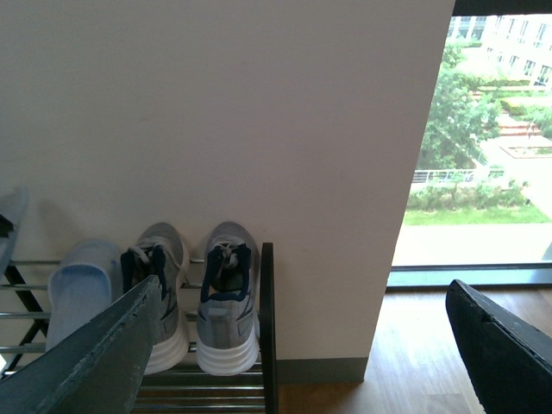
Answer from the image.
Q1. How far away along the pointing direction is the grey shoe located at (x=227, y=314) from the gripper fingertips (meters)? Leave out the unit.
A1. 0.252

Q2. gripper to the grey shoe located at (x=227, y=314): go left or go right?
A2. left

